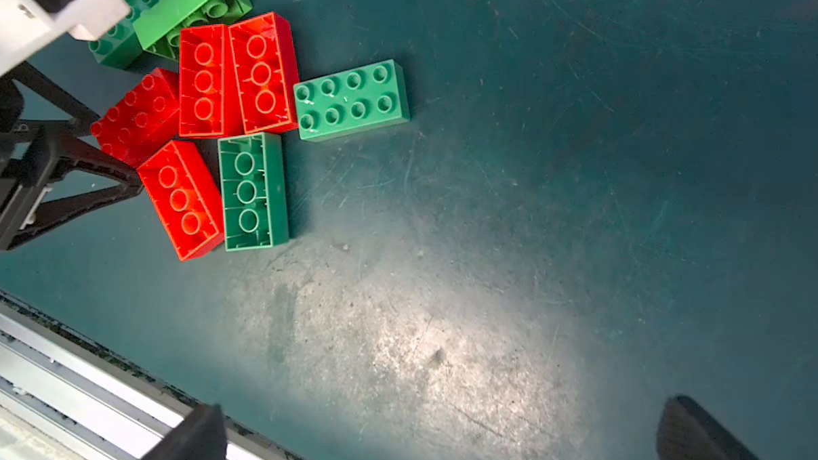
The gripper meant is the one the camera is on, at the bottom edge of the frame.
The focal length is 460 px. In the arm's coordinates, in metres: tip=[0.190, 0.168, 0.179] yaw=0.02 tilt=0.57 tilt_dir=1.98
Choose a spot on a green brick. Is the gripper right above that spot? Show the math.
Green brick: at (253, 186)
Going straight down, the gripper lands at: (488, 285)
Gap right in the picture ≈ -0.136 m
Gap up in the picture ≈ 0.052 m
Picture right, in the arm's axes = (cos(yaw), sin(yaw)) = (cos(0.02), sin(0.02)) = (1.000, 0.020)
Picture up, in the arm's axes = (-sin(yaw), cos(yaw)) = (-0.020, 1.000)
Move = gap right · picture right + gap up · picture up = -0.136 · (1.000, 0.020) + 0.052 · (-0.020, 1.000) = (-0.137, 0.049) m
New position = tip + move = (0.190, 0.168) + (-0.137, 0.049) = (0.053, 0.217) m
Length of the move = √((-0.137)² + 0.049²) = 0.145 m
Lined up (within 0.02 m)? 0.145 ≥ 0.02, so no
